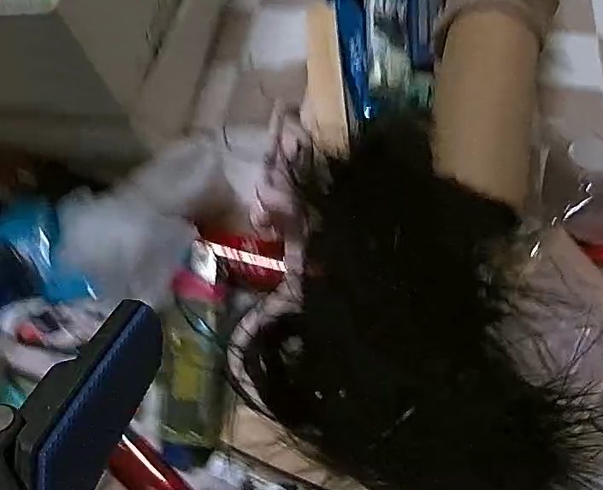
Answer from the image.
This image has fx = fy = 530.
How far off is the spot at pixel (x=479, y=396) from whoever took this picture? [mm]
152 millimeters or so.
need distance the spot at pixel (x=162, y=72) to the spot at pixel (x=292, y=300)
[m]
Close to 0.112 meters.
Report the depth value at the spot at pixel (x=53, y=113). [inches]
Depth: 8.0 inches.
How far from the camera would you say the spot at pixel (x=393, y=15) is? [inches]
Estimated at 10.0 inches.
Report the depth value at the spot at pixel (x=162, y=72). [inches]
Roughly 8.5 inches.
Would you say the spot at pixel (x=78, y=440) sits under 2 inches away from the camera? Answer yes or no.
no
